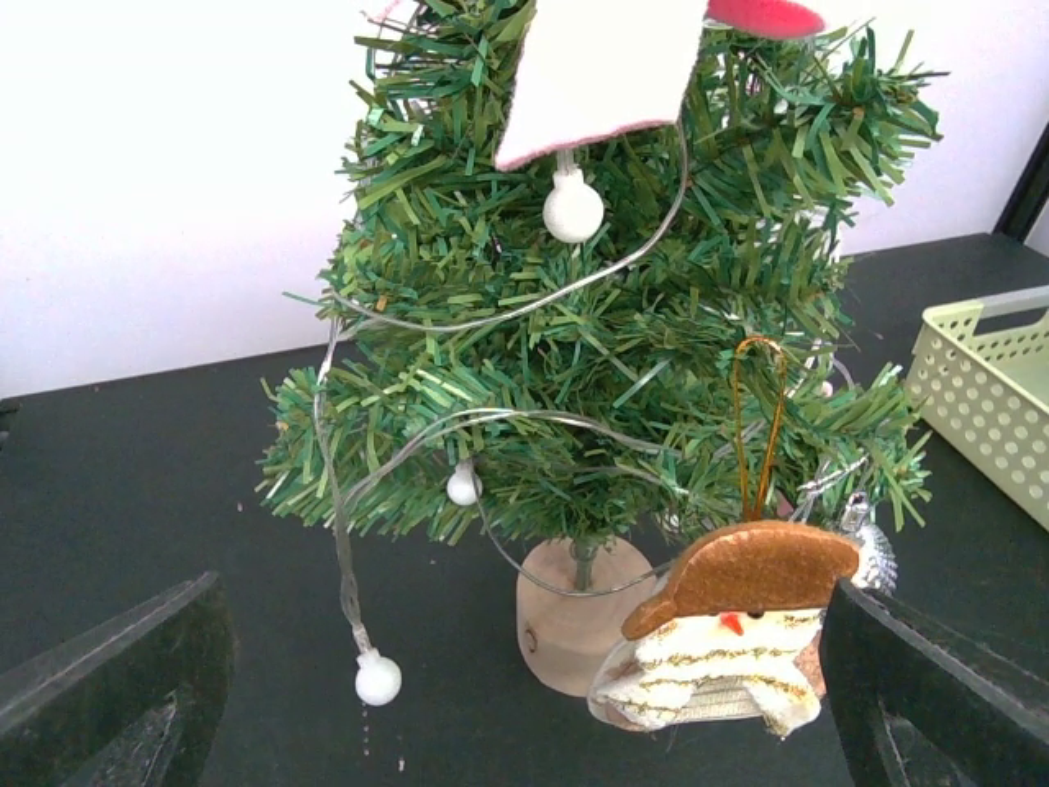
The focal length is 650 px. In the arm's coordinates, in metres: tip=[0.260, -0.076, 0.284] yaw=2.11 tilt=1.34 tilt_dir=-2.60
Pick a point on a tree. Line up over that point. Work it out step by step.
Tree: pixel (795, 127)
Going straight down, the gripper lands: below the picture
Gap right in the picture ≈ 0.058 m
Gap up in the picture ≈ 0.095 m
Picture right, in the arm's axes = (cos(yaw), sin(yaw)) = (cos(2.11), sin(2.11)) = (-0.513, 0.858)
Picture up, in the arm's axes = (-sin(yaw), cos(yaw)) = (-0.858, -0.513)
Move = gap right × picture right + gap up × picture up = 0.058 × (-0.513, 0.858) + 0.095 × (-0.858, -0.513) = (-0.111, 0.001) m
New position = tip + move = (0.260, -0.076) + (-0.111, 0.001) = (0.149, -0.075) m
Distance to move = √((-0.111)² + 0.001²) = 0.111 m
Lined up already (within 0.02 m)? 0.111 ≥ 0.02, so no
